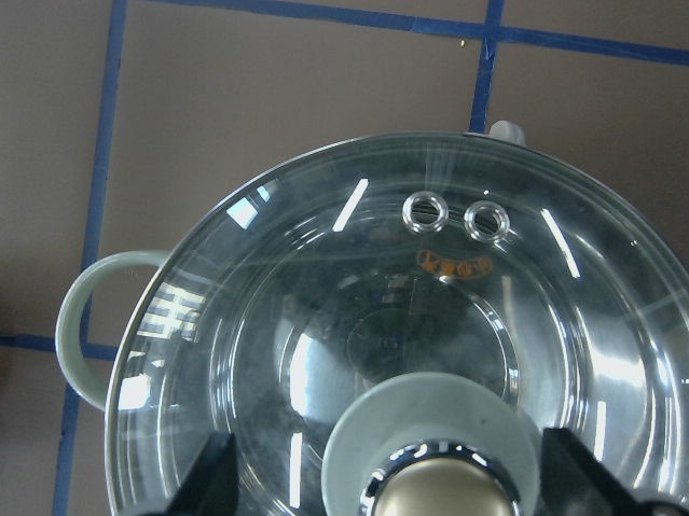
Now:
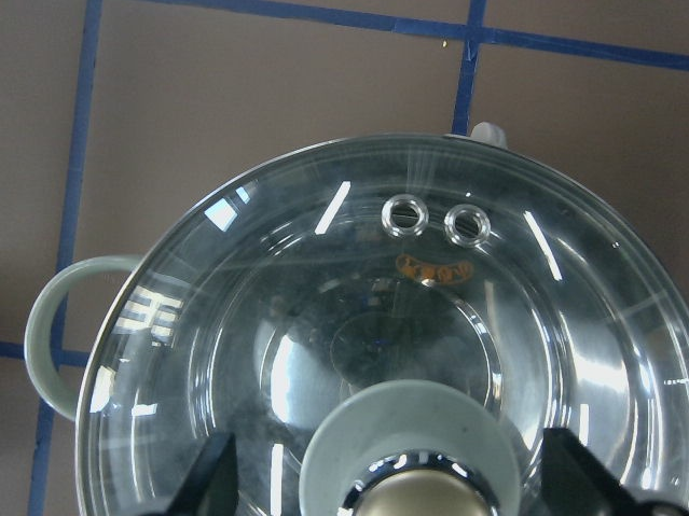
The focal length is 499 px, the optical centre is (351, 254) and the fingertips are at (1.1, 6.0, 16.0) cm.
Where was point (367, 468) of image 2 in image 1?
[388, 457]
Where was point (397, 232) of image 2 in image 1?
[417, 227]
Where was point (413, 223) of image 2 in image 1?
[433, 219]
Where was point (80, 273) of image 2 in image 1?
[107, 268]
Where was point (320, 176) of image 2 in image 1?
[339, 174]
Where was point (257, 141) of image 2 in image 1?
[278, 140]
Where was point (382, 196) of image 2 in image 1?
[402, 193]
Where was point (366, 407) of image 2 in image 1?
[386, 398]
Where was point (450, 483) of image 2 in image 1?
[469, 471]
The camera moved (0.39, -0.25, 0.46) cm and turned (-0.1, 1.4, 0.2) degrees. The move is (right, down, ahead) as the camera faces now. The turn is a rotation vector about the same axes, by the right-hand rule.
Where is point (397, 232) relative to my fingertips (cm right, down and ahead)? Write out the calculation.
Match in image 1: (417, 227)
Lens distortion: small
Without the rotation = (417, 227) rotated by (0.1, -1.4, -0.2) degrees = (405, 226)
Parallax in x = 405 - 397 = 8 px, too small to triangulate
Estimated depth ~ 22.1 cm
Right of the camera = (x - centre x) * depth / focal length = (397 - 351) * 22.1 / 499 = 2.0 cm
Down from the camera = (y - centre y) * depth / focal length = (232 - 254) * 22.1 / 499 = -1.0 cm
From the fingertips = (right, down, depth) - fingertips = (2.0, -1.0, 22.1) - (1.1, 6.0, 16.0) = (0.9, -7.0, 6.1) cm
Is that point where the fingertips would close? no
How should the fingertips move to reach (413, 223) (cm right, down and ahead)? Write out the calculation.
Match in image 1: (433, 219)
Lens distortion: small
Without the rotation = (433, 219) rotated by (0.1, -1.4, -0.2) degrees = (420, 218)
Parallax in x = 420 - 413 = 7 px, too small to triangulate
Estimated depth ~ 21.6 cm
Right of the camera = (x - centre x) * depth / focal length = (413 - 351) * 21.6 / 499 = 2.7 cm
Down from the camera = (y - centre y) * depth / focal length = (223 - 254) * 21.6 / 499 = -1.3 cm
From the fingertips = (right, down, depth) - fingertips = (2.7, -1.3, 21.6) - (1.1, 6.0, 16.0) = (1.6, -7.3, 5.6) cm
Is that point where the fingertips would close? no
